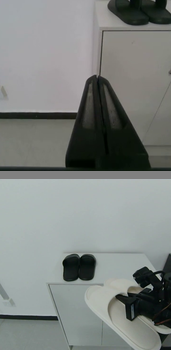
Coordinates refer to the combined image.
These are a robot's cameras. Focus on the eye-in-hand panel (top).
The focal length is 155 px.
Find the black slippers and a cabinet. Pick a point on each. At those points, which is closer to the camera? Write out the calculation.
Black slippers: pixel (139, 9), depth: about 48.9 cm
Cabinet: pixel (137, 85), depth: about 55.2 cm
Compare the depths: 48.9 < 55.2
Closer to the camera: black slippers
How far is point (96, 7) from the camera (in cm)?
54.9
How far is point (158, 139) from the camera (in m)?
0.82
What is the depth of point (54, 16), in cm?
67.4
